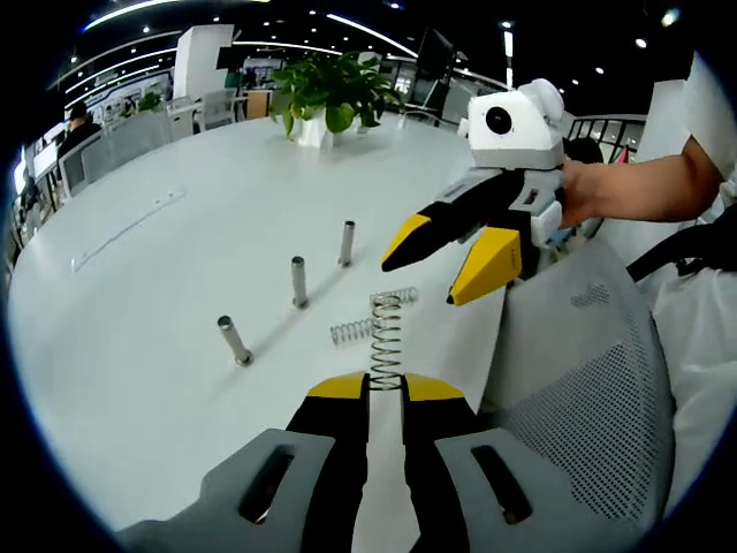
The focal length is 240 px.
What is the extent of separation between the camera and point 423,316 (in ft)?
0.848

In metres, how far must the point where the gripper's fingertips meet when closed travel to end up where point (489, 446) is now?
0.072

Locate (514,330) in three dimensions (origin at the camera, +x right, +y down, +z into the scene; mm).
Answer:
(171, 77, 267)

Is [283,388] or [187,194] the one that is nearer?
[283,388]

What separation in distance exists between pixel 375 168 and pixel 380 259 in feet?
1.116

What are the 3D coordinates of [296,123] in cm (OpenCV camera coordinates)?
(-24.3, -42.8, 59.8)

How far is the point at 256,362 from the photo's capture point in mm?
182

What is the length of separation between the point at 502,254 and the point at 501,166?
3.90 inches

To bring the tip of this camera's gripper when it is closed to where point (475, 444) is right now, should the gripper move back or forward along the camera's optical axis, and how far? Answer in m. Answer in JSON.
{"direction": "back", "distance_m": 0.063}

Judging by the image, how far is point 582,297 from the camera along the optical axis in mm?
198

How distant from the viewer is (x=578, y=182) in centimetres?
14.8

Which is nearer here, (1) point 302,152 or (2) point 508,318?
(2) point 508,318

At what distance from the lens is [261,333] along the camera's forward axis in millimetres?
204

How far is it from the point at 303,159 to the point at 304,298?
43.7 centimetres

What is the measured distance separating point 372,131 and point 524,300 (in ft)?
2.980

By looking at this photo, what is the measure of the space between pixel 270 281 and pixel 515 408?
291 millimetres

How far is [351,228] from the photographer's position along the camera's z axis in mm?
256

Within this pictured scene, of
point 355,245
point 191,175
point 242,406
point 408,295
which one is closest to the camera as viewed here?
point 242,406

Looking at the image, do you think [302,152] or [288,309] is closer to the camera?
[288,309]

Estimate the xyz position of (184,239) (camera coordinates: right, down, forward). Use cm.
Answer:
(-27.8, -4.3, 26.6)

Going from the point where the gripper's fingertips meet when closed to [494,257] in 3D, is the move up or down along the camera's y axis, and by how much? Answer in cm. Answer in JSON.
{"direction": "up", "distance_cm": 6.4}

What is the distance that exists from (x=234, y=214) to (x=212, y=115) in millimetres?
3005

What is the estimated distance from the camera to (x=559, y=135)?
129 millimetres

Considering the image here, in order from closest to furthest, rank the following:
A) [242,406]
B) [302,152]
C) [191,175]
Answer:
[242,406] → [191,175] → [302,152]

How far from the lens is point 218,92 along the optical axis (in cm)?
185.3

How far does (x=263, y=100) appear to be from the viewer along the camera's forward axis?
322.5 centimetres

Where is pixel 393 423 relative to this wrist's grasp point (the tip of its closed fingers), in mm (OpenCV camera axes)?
(8, 67, 53)
